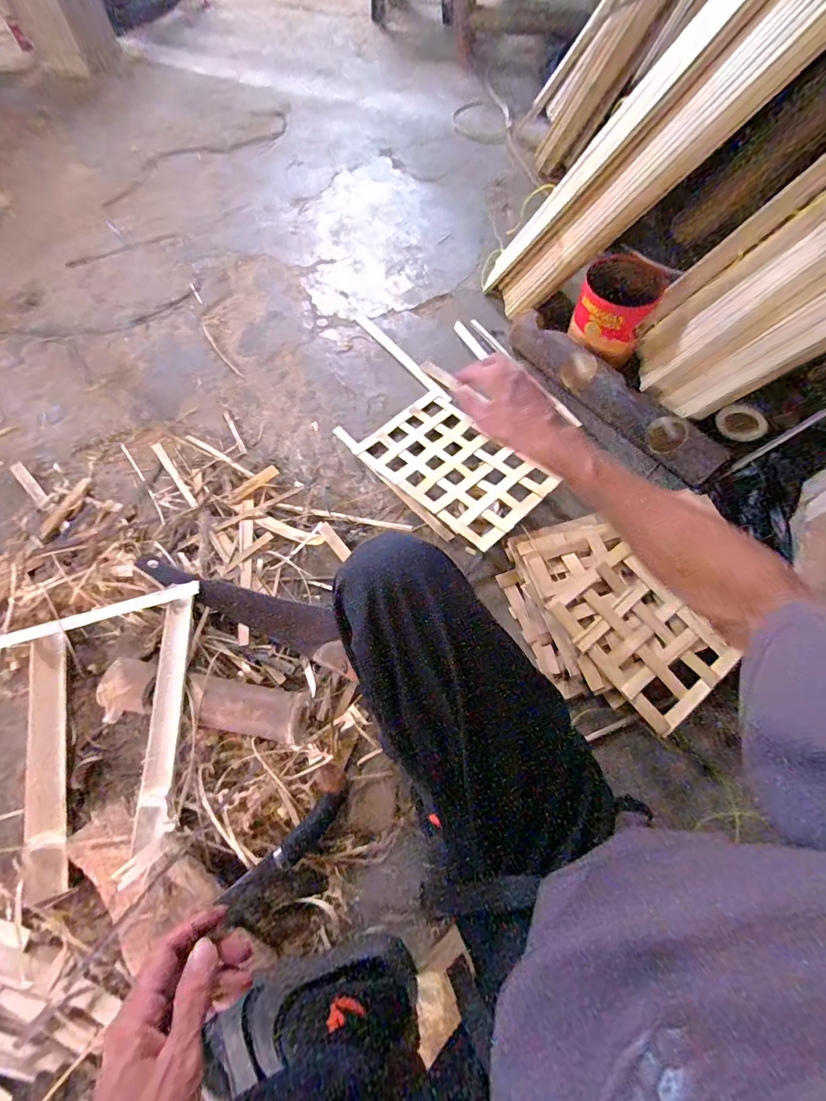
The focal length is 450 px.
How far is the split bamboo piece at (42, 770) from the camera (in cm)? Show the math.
Endpoints: (45, 636), (45, 902)
Physical size ≈ 39.6 cm
Size in the image = 902 - 636 = 266 px
Depth = focal length × physical size / size in the image = 450 × 39.6 / 266 = 67.0 cm
